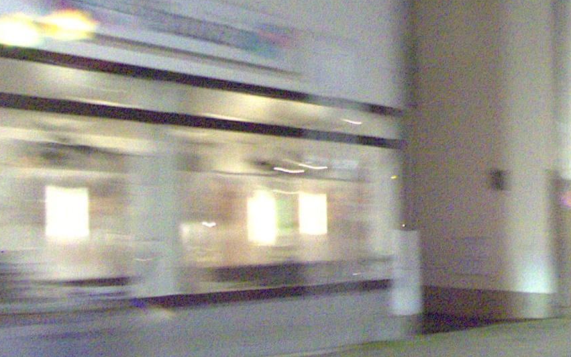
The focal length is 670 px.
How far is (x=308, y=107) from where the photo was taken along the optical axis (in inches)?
358

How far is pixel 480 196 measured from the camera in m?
12.7

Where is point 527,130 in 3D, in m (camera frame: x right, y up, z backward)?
(4.43, 0.85, -11.82)

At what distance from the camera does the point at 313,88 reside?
337 inches

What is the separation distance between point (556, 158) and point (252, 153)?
5.48 meters

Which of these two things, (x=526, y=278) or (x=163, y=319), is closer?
(x=163, y=319)

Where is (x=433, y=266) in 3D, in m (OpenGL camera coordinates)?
(3.11, -1.77, -13.63)

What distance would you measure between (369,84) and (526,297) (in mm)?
5275

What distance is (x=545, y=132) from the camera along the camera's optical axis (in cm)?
1154

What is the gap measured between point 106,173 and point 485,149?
793cm

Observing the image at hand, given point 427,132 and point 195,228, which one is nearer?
point 195,228

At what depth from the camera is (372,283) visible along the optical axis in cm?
878

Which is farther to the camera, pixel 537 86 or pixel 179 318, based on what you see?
pixel 537 86

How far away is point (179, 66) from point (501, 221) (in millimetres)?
7290

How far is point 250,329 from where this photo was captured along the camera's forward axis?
7714 mm

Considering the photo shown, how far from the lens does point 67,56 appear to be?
676cm

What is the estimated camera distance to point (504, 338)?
8.75 metres

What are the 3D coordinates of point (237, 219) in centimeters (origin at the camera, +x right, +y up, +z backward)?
(-55, -47, -800)

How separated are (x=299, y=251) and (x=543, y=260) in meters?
5.35

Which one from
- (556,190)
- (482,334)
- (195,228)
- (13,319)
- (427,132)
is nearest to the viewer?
(13,319)

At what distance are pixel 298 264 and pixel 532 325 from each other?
383 cm

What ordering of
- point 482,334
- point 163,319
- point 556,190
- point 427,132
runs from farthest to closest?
point 427,132
point 556,190
point 482,334
point 163,319

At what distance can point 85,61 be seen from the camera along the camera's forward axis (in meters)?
6.87
